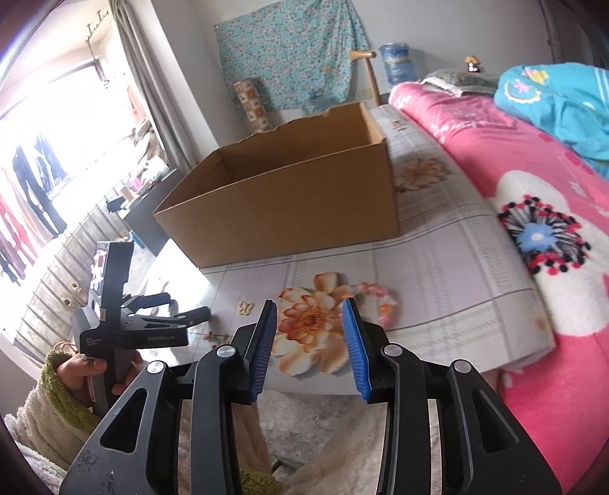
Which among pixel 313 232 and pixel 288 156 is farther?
pixel 288 156

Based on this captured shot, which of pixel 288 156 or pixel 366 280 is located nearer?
pixel 366 280

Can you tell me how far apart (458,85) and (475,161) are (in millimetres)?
487

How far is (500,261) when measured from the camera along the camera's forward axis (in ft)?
0.519

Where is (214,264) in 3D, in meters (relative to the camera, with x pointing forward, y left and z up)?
(0.322, 0.141, -0.020)

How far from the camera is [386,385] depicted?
0.063 m

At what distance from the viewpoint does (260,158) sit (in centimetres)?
41.3

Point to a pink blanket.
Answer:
(533, 213)

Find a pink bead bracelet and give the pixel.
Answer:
(378,299)

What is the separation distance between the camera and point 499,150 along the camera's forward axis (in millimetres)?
247

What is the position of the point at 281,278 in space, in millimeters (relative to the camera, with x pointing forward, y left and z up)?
(267, 34, -32)

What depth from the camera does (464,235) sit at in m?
0.197

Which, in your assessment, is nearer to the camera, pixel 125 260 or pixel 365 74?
pixel 125 260

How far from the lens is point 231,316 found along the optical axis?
0.250m

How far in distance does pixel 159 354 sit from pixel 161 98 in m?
1.954

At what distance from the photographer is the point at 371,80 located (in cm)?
82.0

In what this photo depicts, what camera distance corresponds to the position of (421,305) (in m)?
0.181

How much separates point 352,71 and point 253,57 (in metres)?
0.892

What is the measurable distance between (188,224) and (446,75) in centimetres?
87.1
